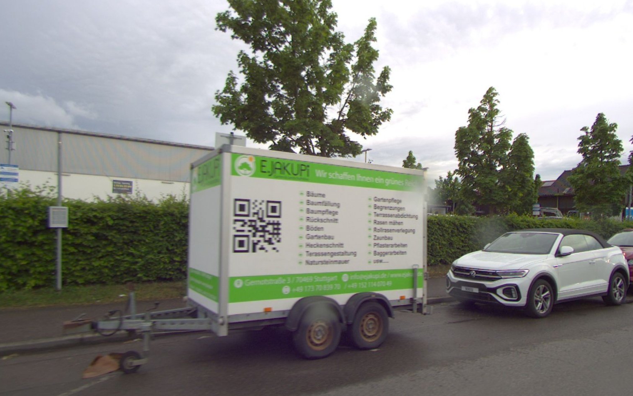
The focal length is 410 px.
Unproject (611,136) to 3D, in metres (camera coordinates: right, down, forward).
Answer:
(12.10, -2.42, 16.47)

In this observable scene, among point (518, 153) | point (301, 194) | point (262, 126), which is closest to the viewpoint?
point (301, 194)

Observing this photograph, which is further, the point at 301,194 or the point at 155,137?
the point at 155,137

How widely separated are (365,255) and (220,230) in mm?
1947

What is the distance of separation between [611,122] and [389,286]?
16563mm

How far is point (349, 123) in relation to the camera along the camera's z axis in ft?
33.9

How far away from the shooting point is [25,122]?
36574mm

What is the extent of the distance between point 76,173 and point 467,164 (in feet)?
120

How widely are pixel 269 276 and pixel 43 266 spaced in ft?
17.6

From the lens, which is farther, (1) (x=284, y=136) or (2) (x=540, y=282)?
(1) (x=284, y=136)

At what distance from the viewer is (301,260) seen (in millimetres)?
4821

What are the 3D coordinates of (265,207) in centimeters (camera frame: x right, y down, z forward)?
(-57, 11, 465)

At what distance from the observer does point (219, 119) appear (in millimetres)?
11492

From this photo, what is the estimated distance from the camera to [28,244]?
25.1 ft

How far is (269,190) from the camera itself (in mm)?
4687

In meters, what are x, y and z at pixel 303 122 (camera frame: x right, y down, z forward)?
(-0.29, -1.69, 9.71)

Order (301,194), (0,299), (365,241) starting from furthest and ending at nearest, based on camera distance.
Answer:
1. (0,299)
2. (365,241)
3. (301,194)

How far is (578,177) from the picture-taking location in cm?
1732

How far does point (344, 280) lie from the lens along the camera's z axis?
5095 millimetres

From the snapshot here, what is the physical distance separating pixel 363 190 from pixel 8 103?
23.3 m

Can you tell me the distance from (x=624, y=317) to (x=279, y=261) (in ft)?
19.7

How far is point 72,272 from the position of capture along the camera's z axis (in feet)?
25.5

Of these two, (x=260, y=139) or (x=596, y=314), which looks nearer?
(x=596, y=314)
